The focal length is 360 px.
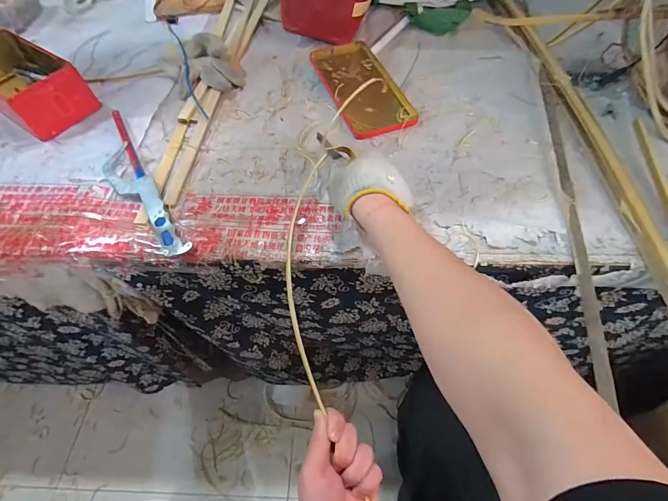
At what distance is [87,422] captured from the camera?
100.4 centimetres

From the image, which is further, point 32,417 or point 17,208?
point 32,417

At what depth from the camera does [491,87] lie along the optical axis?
0.628 m

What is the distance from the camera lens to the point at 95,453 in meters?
0.958

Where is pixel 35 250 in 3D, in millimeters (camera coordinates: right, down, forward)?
(-363, 0, 438)

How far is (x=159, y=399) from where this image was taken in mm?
1026

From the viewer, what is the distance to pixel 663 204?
18.00 inches

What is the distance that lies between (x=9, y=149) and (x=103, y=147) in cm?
15.3

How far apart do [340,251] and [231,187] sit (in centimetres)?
19.0

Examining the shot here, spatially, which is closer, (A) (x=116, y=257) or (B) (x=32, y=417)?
(A) (x=116, y=257)

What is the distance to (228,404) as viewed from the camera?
102.1 cm

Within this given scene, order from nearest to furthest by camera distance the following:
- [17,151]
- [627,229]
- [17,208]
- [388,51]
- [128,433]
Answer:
[627,229]
[17,208]
[17,151]
[388,51]
[128,433]

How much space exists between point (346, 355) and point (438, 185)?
0.512 meters

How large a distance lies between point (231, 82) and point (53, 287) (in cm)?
43.3

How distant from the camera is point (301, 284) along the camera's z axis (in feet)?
1.585

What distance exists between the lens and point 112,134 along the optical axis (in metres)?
0.571

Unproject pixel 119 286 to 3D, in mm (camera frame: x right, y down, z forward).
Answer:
(-298, 49, 501)

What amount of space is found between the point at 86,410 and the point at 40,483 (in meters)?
0.181

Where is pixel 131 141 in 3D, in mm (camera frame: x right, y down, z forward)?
(-313, -168, 557)

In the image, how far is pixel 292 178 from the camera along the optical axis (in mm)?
516

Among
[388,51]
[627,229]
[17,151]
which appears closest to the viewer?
[627,229]

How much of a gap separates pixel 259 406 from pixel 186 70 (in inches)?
33.18

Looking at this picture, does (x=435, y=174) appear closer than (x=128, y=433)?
Yes
